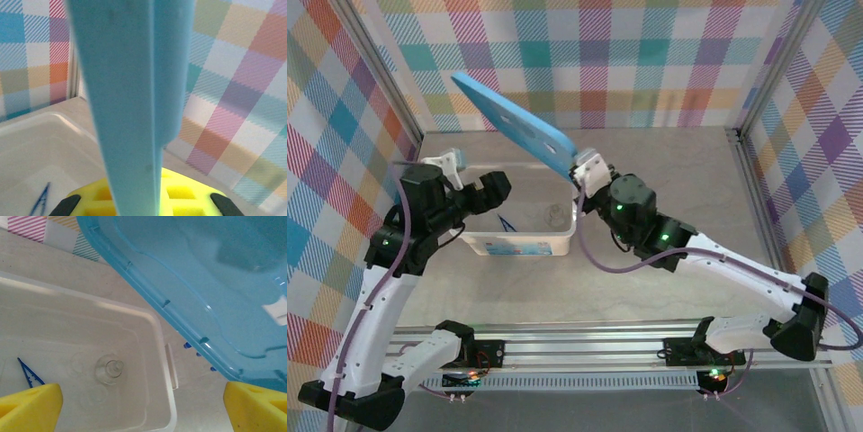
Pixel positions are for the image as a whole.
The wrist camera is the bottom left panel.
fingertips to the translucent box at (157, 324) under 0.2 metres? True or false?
false
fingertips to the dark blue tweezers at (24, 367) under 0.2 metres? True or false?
false
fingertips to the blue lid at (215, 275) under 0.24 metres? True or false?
true
